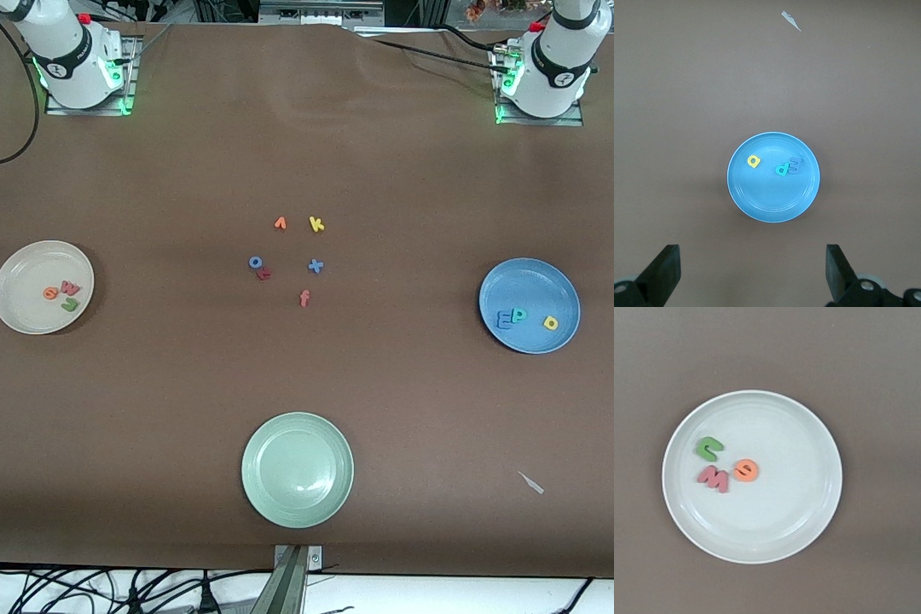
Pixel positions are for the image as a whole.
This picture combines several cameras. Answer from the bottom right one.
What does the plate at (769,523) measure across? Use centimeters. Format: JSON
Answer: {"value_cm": 19.9}
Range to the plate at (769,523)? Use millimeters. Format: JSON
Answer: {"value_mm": 541}
